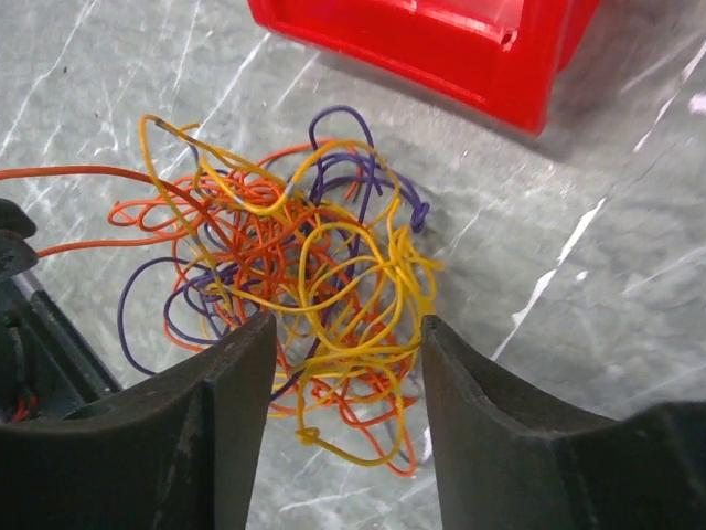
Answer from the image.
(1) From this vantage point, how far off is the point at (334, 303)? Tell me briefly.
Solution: Estimated at 19.8 cm.
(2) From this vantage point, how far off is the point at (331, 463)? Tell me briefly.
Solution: Estimated at 20.7 cm.
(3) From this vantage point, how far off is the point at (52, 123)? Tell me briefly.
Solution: Estimated at 32.2 cm.
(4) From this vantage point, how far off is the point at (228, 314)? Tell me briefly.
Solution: Estimated at 22.2 cm.
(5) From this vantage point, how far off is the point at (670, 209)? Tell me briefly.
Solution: Estimated at 14.1 cm.
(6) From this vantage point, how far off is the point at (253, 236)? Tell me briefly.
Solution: Estimated at 20.6 cm.
